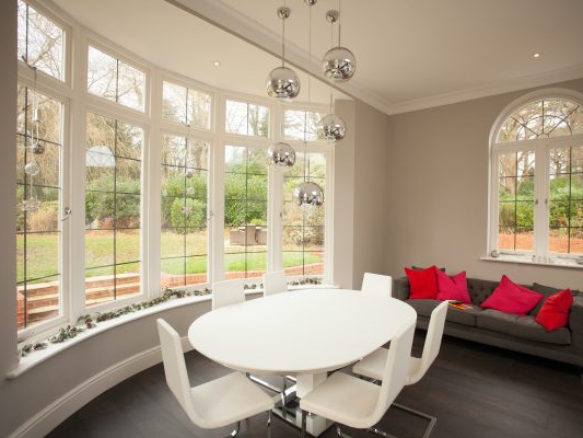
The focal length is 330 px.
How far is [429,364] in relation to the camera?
2087 mm

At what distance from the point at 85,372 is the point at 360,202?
10.9 ft

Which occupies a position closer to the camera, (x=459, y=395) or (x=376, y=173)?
(x=459, y=395)

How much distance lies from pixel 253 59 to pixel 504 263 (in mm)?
3713

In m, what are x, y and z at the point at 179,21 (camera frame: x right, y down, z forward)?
(-0.86, -1.54, 2.57)

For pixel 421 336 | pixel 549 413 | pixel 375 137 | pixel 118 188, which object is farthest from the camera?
pixel 375 137

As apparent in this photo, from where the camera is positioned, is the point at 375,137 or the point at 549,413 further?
the point at 375,137

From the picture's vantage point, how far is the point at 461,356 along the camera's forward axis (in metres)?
3.33

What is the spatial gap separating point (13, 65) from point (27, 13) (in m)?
0.67

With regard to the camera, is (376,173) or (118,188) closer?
(118,188)

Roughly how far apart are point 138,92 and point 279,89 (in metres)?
2.06

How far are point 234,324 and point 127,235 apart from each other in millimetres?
1718

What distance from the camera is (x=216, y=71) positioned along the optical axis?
136 inches

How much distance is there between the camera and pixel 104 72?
118 inches

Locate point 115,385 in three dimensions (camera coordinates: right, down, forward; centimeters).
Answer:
(-148, 140, 280)

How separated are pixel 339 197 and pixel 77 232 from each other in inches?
111

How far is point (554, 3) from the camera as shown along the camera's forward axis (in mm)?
2431

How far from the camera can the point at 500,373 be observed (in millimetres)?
2949

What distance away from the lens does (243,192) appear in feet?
13.4

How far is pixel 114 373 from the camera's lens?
2.81 metres

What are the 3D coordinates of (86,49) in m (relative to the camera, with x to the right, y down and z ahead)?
(-1.70, -1.41, 2.78)

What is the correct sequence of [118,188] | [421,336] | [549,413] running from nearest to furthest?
[549,413], [118,188], [421,336]

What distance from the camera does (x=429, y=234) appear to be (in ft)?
14.7
